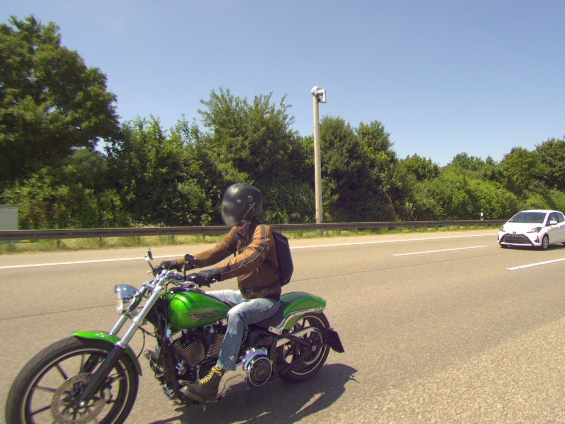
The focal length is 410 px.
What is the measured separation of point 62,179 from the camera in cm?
2097

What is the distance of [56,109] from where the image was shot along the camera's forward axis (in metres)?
20.3

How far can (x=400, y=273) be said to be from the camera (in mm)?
9285

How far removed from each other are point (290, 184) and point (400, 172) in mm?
10625

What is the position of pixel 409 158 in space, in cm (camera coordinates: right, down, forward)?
(1274, -511, 4020)

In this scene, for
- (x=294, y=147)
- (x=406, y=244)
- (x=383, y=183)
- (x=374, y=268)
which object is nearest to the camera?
(x=374, y=268)

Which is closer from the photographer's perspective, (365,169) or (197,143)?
(197,143)

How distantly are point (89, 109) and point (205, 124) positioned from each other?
7.03 m

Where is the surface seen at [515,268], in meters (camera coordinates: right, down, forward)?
(5.88, 1.38, 9.89)

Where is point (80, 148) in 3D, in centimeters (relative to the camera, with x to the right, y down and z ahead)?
(-1164, -355, 2499)

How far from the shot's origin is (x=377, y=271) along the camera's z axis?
951 centimetres

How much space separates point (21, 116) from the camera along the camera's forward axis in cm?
1962

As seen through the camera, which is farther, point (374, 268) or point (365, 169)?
point (365, 169)

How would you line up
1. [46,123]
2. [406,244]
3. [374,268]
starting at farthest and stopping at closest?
[46,123] → [406,244] → [374,268]

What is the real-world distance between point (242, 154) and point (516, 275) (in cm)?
1935

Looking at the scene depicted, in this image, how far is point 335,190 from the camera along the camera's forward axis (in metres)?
30.1

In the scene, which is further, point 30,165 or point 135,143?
point 135,143

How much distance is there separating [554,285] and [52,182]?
2100 centimetres

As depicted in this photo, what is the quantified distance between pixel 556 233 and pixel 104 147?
2319cm

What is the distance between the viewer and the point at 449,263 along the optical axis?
35.4 feet

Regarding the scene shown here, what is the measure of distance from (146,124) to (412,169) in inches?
958

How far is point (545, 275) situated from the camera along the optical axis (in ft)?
29.1

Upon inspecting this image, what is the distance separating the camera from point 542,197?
1982 inches
